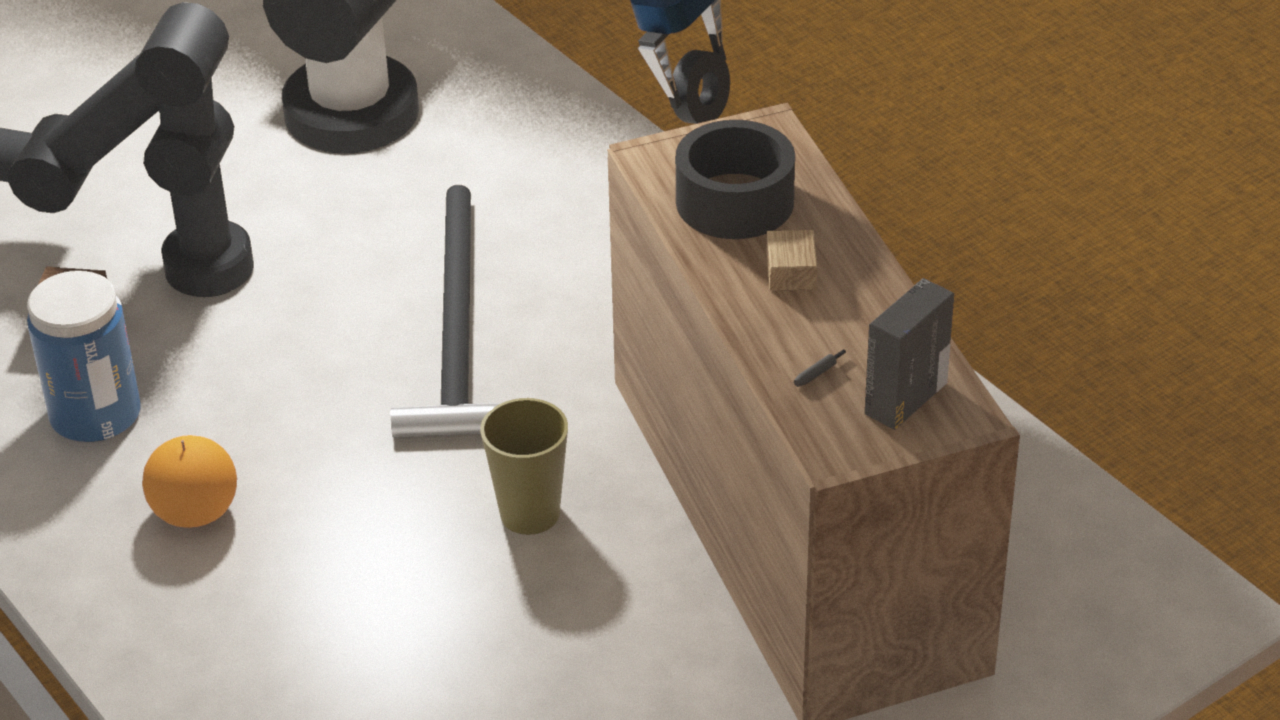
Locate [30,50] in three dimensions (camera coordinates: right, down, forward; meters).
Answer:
(-0.647, -0.329, 2.808)

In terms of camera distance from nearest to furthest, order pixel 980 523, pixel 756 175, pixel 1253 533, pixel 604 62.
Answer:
pixel 980 523
pixel 756 175
pixel 1253 533
pixel 604 62

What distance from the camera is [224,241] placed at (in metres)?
2.486

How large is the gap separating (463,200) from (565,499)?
1.328 feet

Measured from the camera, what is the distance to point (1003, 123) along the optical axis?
3815 mm

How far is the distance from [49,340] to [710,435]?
585 millimetres

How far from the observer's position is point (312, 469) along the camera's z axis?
2319mm

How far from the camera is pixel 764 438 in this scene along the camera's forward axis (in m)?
1.992

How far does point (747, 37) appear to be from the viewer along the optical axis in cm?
398.9

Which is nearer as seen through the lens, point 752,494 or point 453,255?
point 752,494

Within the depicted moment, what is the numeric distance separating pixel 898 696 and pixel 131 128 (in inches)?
34.50

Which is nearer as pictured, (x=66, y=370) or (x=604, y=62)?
(x=66, y=370)

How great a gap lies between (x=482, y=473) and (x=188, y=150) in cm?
40.1

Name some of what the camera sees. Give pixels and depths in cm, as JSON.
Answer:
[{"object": "block", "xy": [791, 260], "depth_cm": 206.9}, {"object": "cup", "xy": [526, 462], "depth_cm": 218.3}]

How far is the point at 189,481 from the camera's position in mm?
2219

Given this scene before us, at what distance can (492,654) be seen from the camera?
215.2 centimetres

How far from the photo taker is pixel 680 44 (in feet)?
13.052

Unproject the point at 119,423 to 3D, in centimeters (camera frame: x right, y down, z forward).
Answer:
(-46.1, 5.6, 234.3)
